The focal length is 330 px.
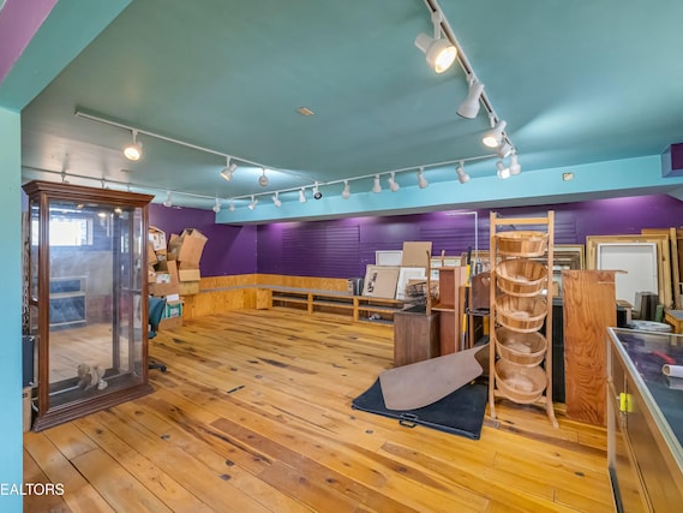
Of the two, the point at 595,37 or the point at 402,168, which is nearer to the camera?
the point at 595,37

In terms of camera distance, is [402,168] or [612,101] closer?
[612,101]

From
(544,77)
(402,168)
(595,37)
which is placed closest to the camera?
(595,37)

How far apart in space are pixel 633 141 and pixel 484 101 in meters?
2.00

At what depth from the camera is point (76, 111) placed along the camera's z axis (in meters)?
2.53

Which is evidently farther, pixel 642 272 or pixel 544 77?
pixel 642 272

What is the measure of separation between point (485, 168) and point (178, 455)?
14.4 ft

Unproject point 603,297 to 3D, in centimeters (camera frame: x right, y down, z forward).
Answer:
(213, 33, 270)

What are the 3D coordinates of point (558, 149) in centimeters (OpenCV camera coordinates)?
(229, -113, 349)

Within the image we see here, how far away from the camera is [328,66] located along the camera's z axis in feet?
6.51

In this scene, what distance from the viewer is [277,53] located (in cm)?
184

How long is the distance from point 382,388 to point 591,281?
2.08 m

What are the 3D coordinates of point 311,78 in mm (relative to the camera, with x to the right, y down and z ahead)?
(-194, -1144, 2120)

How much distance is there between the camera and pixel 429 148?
3.50 meters

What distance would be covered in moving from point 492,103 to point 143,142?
321 centimetres

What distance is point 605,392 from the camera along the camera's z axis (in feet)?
8.74

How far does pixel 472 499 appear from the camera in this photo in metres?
1.90

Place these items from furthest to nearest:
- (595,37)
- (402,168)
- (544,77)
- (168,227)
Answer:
(168,227), (402,168), (544,77), (595,37)

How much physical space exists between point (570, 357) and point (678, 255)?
274 cm

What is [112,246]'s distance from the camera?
3.45m

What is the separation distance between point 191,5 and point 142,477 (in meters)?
2.67

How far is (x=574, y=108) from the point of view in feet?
8.36

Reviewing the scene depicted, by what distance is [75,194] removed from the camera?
2828 millimetres
